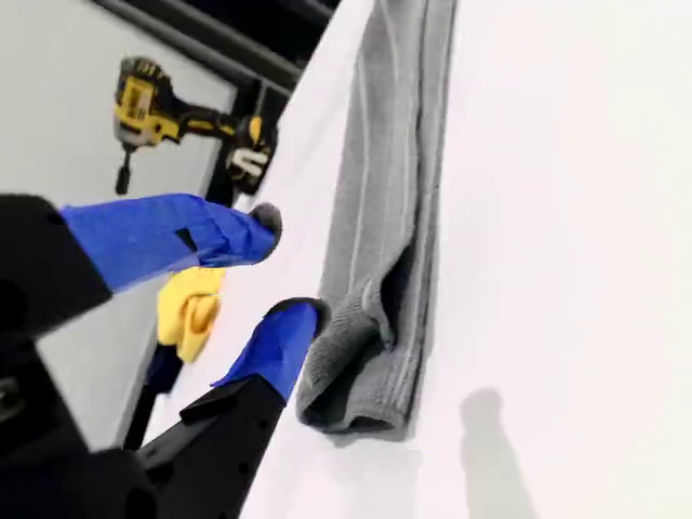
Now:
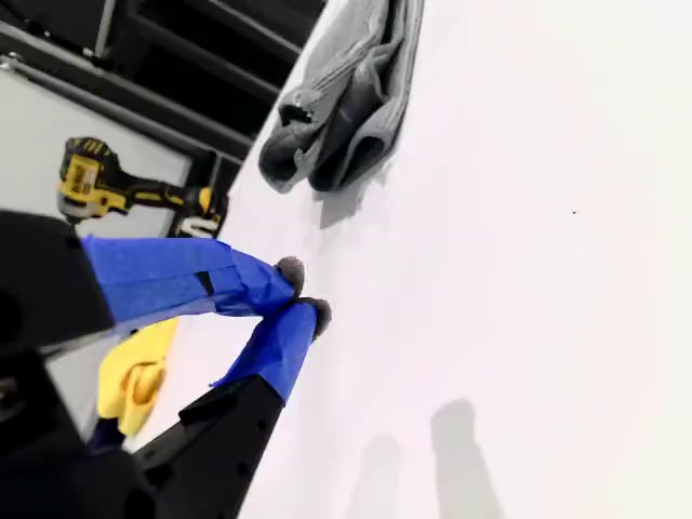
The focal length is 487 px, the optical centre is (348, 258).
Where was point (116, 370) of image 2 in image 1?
[173, 300]
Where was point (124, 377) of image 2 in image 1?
[182, 307]
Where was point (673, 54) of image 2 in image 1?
out of view
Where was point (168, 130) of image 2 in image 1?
[215, 56]
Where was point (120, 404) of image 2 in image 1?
[179, 332]
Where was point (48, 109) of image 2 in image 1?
[97, 34]
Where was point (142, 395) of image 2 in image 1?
[198, 324]
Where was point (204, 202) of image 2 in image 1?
[255, 133]
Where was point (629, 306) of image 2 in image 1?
out of view
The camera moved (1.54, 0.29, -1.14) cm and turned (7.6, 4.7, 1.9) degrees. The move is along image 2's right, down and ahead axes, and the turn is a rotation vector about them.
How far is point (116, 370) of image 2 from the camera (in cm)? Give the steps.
Match in image 1: (173, 300)
Lens distortion: small
Without the rotation = (173, 300) rotated by (-7.6, -4.7, -1.9) degrees = (125, 376)
Shift in x = 125 - 116 = 9 px, too small to triangulate
Depth ≈ 55.4 cm
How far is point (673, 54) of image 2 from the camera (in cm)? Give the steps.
Match in image 1: out of view, so can't triangulate
Depth ≈ 14.0 cm
